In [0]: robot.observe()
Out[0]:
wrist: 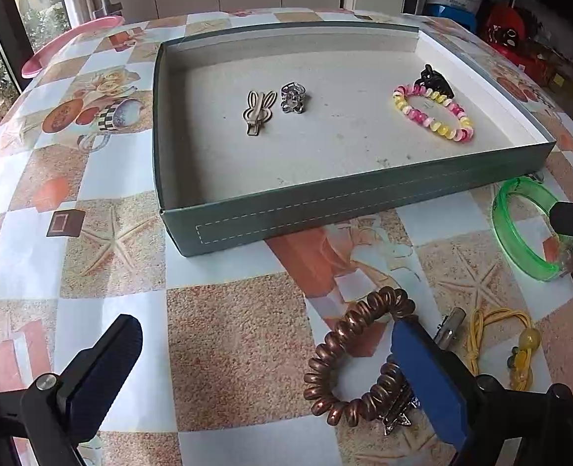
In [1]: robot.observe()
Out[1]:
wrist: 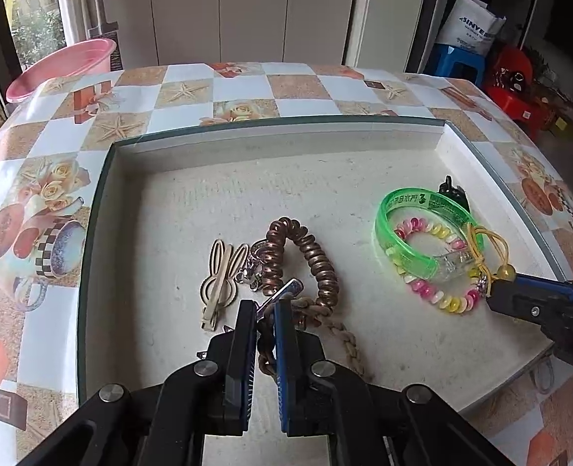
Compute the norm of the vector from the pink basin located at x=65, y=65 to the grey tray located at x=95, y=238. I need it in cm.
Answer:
106.6
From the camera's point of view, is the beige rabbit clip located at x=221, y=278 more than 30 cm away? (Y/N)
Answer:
N.
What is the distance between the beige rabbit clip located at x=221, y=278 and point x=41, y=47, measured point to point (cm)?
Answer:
138.6
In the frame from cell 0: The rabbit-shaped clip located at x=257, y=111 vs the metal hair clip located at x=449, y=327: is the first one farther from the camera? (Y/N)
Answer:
Y.
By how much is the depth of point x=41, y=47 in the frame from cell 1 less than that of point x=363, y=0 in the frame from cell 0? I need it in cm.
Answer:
28.1
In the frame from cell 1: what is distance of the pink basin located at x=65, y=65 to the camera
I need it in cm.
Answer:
73.6
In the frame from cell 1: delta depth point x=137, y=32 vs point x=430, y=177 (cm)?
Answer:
75.4
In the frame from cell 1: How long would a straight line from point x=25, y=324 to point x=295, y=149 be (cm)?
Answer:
22.7
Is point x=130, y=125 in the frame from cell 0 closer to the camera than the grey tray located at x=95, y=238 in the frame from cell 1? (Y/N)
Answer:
N.
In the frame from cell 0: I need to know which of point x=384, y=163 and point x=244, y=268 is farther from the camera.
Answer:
point x=384, y=163
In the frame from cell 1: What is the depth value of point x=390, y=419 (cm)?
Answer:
6.3
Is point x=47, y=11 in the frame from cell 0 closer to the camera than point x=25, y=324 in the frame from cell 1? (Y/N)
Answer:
N.
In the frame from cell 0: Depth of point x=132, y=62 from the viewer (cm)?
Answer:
26.5
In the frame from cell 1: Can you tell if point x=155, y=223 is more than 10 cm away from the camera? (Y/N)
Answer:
Y.
